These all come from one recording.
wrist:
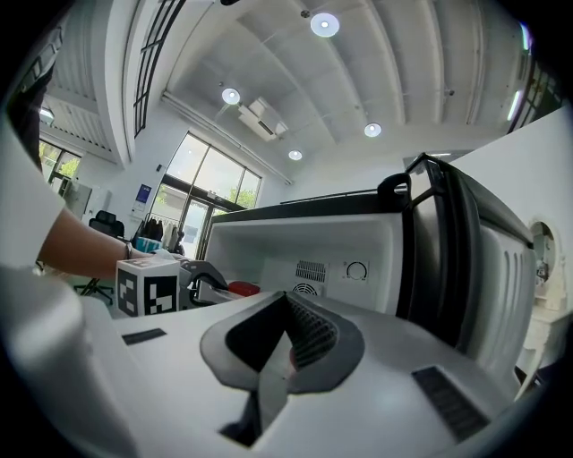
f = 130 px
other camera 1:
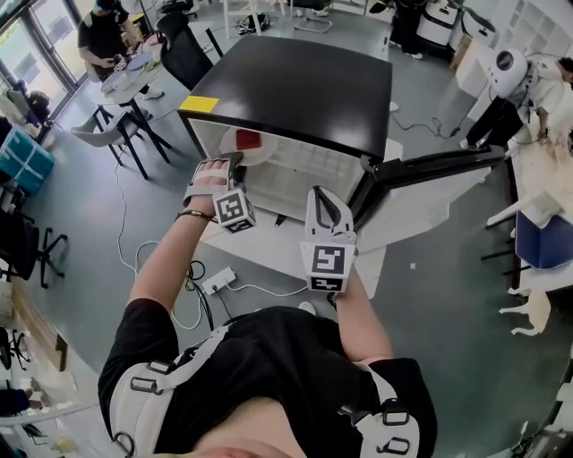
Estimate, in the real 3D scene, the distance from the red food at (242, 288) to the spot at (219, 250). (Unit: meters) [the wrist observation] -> 0.12 m
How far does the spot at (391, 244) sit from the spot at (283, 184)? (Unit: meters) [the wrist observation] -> 5.92 m
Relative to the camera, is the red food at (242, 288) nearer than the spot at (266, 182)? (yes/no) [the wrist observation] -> yes
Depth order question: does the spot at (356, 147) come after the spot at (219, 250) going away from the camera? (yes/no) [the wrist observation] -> yes
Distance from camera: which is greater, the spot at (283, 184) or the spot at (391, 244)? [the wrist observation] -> the spot at (283, 184)
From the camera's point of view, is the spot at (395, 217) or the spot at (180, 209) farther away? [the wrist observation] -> the spot at (180, 209)
